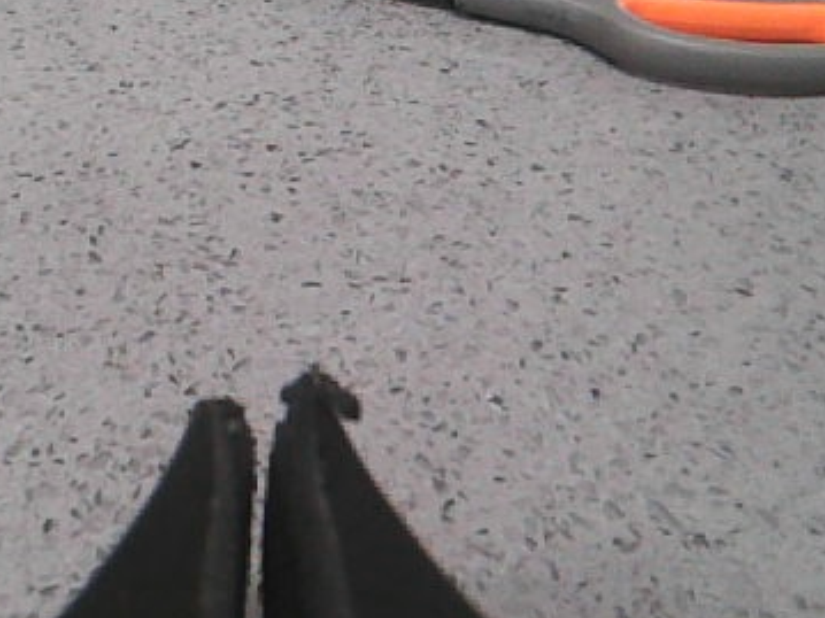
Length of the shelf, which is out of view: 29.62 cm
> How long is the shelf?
29.62 cm
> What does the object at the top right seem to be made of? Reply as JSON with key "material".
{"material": "plastic"}
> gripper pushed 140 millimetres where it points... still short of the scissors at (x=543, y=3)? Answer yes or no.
yes
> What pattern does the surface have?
It is covered in small, scattered dark specks.
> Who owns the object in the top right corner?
Can't tell from the photo
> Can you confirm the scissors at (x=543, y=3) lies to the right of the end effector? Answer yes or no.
yes
